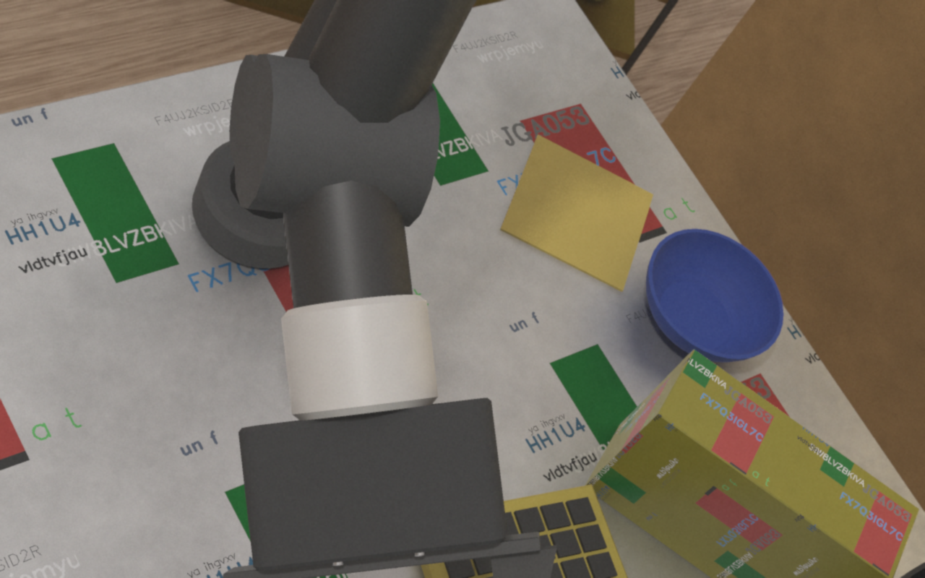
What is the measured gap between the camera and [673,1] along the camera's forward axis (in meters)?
2.29

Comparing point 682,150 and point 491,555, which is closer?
point 491,555

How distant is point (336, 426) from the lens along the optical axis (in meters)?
0.63

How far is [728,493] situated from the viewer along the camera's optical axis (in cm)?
93.5

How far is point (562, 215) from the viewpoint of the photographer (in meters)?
1.12

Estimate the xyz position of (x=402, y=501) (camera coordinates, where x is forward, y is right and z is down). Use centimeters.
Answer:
(62.4, -2.5, 8.7)

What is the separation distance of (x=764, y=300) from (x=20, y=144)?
532 millimetres

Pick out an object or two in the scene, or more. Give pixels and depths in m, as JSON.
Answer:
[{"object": "bowl", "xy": [713, 296], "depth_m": 1.127}, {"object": "box", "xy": [747, 485], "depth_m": 0.922}]

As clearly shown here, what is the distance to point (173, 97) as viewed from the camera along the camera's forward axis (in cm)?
105.0

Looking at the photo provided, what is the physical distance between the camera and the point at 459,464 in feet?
2.04

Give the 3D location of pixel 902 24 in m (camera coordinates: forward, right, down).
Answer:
(1.381, 0.399, -0.240)

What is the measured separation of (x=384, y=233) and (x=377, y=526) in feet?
0.40

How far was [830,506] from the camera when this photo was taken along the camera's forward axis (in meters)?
0.93

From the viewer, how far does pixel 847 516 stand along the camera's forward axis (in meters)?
0.93

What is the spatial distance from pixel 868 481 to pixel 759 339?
173 millimetres

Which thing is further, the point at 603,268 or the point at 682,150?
the point at 682,150

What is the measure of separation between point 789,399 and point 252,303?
1.308 feet

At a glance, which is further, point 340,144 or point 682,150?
point 682,150
